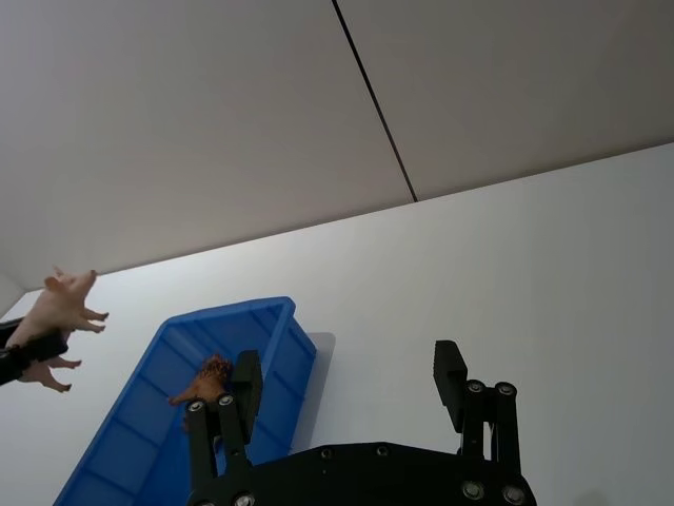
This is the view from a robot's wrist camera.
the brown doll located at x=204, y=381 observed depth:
42.3 centimeters
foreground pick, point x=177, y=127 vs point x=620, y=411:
point x=620, y=411
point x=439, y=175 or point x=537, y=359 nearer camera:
point x=537, y=359
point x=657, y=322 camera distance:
32.0 centimeters
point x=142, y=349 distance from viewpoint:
58.3 centimeters
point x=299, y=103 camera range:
52.6 centimeters
